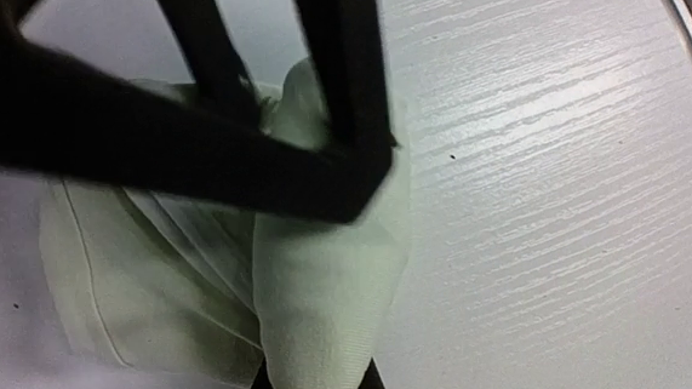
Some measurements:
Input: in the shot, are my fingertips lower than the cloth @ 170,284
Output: yes
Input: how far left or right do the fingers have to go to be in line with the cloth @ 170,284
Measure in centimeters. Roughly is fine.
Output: left: 4
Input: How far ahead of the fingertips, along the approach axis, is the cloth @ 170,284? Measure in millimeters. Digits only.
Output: 19
